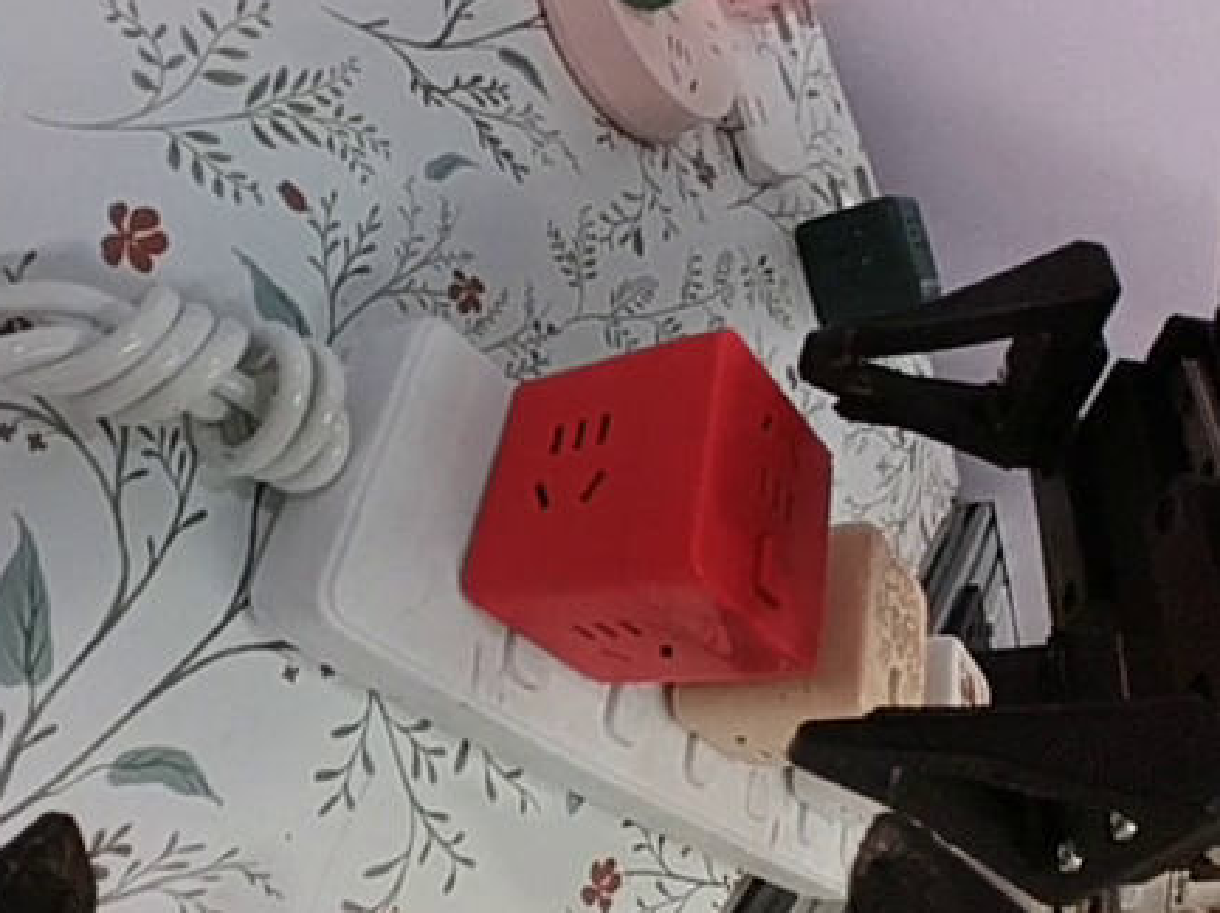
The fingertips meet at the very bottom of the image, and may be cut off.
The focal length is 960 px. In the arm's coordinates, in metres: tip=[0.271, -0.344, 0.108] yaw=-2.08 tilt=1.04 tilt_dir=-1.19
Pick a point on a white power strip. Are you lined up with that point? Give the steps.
White power strip: at (356, 581)
Going straight down, the gripper lands at: (64, 775)
Error right in the picture ≈ 0.046 m
Error up in the picture ≈ 0.041 m
Picture right, in the arm's axes = (cos(yaw), sin(yaw)) = (cos(-2.08), sin(-2.08)) = (-0.487, -0.873)
Picture up, in the arm's axes = (-sin(yaw), cos(yaw)) = (0.873, -0.487)
Move = error right × picture right + error up × picture up = 0.046 × (-0.487, -0.873) + 0.041 × (0.873, -0.487) = (0.013, -0.060) m
Goal = tip + move = (0.271, -0.344) + (0.013, -0.060) = (0.284, -0.404) m
Distance to move = √(0.013² + (-0.060)²) = 0.061 m
Lined up (within 0.02 m)? 0.061 ≥ 0.02, so no
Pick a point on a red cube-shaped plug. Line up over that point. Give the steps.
Red cube-shaped plug: at (652, 533)
Going straight down, the gripper lands at: (64, 775)
Error right in the picture ≈ 0.077 m
Error up in the picture ≈ 0.050 m
Picture right, in the arm's axes = (cos(yaw), sin(yaw)) = (cos(-2.08), sin(-2.08)) = (-0.487, -0.873)
Picture up, in the arm's axes = (-sin(yaw), cos(yaw)) = (0.873, -0.487)
Move = error right × picture right + error up × picture up = 0.077 × (-0.487, -0.873) + 0.050 × (0.873, -0.487) = (0.006, -0.092) m
Goal = tip + move = (0.271, -0.344) + (0.006, -0.092) = (0.277, -0.436) m
Distance to move = √(0.006² + (-0.092)²) = 0.092 m
Lined up before the move (within 0.02 m)? 0.092 ≥ 0.02, so no
